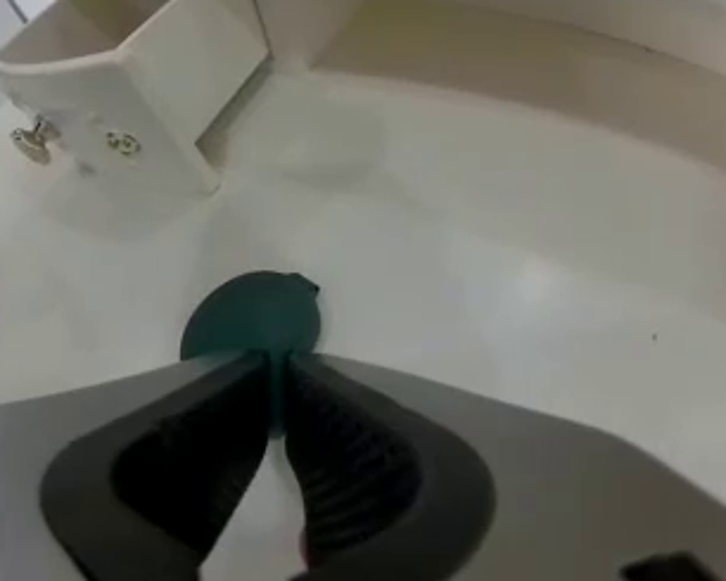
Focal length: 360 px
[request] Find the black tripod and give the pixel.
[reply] I don't see a black tripod.
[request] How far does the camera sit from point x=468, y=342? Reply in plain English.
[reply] From where the picture was taken, point x=468, y=342 is about 119 millimeters away.
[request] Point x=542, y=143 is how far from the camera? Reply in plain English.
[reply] The camera is separated from point x=542, y=143 by 141 millimeters.
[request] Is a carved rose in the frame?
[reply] no
